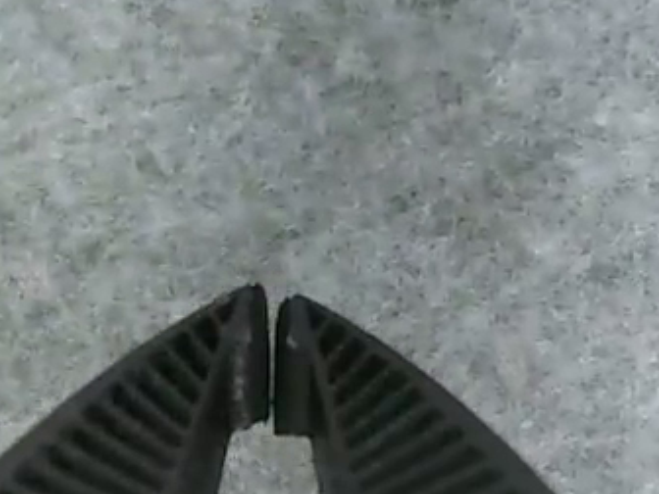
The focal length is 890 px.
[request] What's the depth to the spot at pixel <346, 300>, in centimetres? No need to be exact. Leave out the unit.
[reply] 17
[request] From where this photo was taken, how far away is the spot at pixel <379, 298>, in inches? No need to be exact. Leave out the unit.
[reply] 7
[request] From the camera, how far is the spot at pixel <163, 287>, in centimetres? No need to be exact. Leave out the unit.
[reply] 17
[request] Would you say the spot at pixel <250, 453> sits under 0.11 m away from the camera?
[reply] Nope.
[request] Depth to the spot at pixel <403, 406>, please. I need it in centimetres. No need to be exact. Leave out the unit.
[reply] 11
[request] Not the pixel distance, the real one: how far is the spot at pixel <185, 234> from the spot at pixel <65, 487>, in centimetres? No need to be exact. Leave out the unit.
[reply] 8
